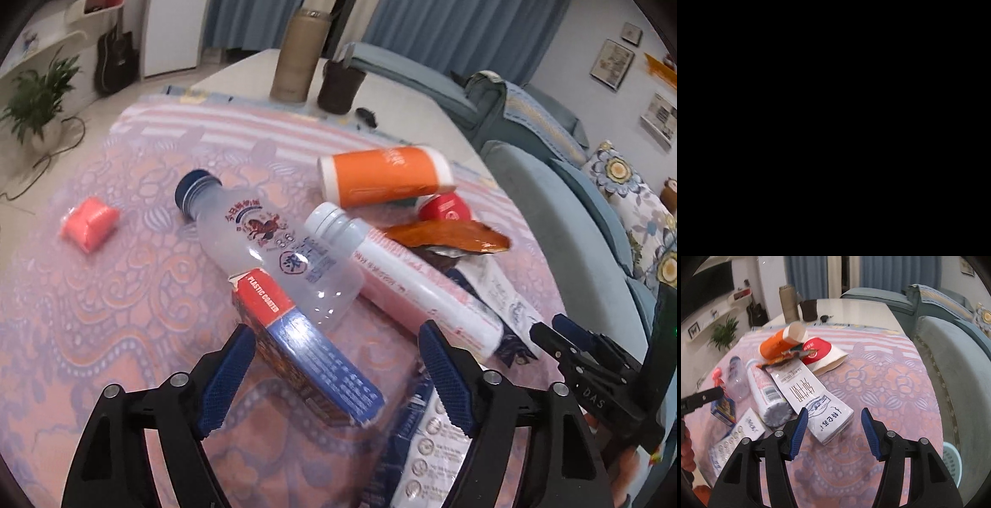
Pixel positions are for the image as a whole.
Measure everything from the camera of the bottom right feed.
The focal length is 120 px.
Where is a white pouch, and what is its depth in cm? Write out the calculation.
Pixel: (812, 399)
Edge pixels: (793, 409), (822, 383)
Apparent span = sqrt((822 - 793)^2 + (409 - 383)^2) = 39 px
Actual span ≈ 5.2 cm
Depth = focal length * actual span / apparent span = 120 * 5.2 / 39 = 16.0 cm
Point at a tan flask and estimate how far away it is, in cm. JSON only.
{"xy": [788, 303], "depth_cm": 39.6}
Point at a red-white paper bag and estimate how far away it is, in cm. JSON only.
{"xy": [822, 353], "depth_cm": 23.0}
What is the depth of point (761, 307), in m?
1.548
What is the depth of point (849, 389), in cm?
20.4
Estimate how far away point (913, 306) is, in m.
0.776
